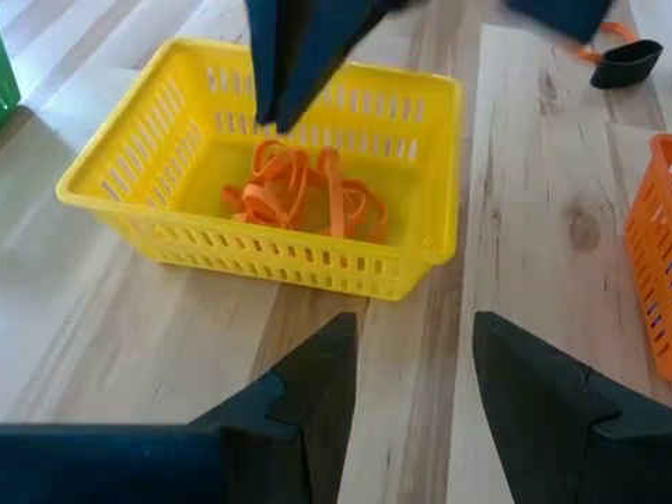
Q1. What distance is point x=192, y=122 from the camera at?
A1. 26 cm

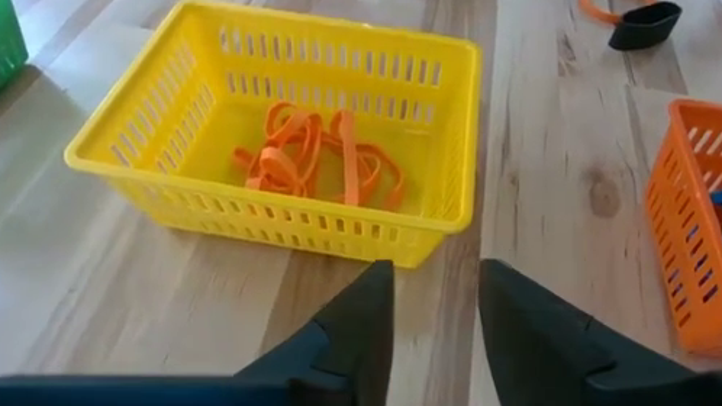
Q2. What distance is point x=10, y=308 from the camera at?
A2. 21 cm

